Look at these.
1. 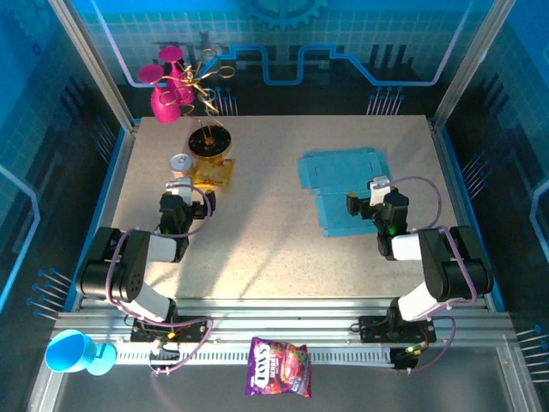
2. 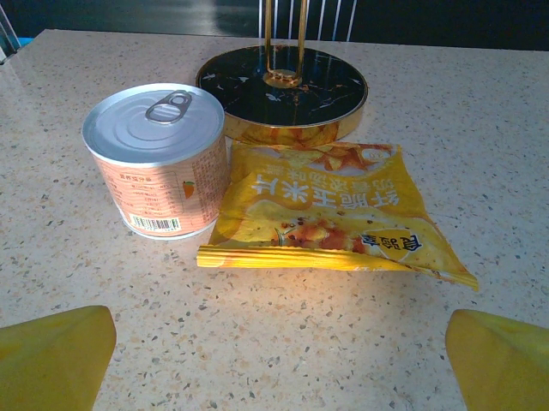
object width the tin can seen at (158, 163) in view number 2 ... 6.6 centimeters
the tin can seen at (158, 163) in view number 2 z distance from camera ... 15.9 centimeters
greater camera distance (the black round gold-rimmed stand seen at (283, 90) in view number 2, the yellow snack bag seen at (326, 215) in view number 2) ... The black round gold-rimmed stand
